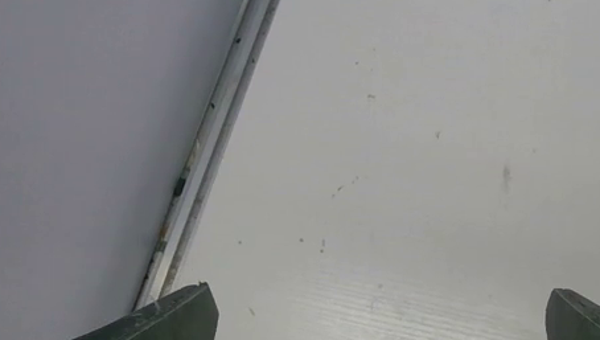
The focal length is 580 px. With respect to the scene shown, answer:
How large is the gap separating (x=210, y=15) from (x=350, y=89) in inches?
6.36

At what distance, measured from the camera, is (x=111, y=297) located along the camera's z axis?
0.54m

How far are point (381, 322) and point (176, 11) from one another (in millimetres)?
332

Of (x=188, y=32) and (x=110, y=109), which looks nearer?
(x=110, y=109)

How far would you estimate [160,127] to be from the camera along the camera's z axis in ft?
1.87

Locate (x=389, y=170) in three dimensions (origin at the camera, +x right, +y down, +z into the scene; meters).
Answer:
(0.084, 0.000, 0.529)

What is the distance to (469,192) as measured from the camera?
0.50 metres

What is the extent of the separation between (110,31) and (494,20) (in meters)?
0.35

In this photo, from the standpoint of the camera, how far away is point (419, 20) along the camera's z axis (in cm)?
58.6

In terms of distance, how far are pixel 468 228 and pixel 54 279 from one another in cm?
33.7

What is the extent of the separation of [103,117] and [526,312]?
37.9cm

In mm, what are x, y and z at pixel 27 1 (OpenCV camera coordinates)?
(-166, -102, 402)

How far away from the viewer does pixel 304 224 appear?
0.53m

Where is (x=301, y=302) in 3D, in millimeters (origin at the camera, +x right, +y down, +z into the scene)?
(3, 115, 497)

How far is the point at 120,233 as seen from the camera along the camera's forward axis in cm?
53.9

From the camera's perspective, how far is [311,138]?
0.56 m

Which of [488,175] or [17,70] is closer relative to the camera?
[17,70]

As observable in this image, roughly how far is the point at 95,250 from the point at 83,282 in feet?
0.09

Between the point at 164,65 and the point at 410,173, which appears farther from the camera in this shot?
the point at 164,65

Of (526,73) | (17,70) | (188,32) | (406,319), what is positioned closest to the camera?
(17,70)

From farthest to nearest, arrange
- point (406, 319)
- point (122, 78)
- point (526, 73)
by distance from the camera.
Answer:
point (526, 73) > point (122, 78) > point (406, 319)

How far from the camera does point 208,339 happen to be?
0.14 metres

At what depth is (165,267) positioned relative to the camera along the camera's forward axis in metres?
0.55
